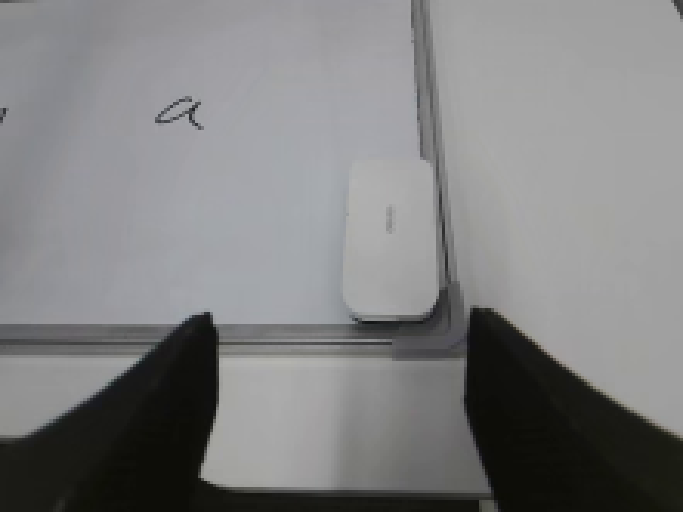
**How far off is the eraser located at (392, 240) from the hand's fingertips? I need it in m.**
0.227 metres.

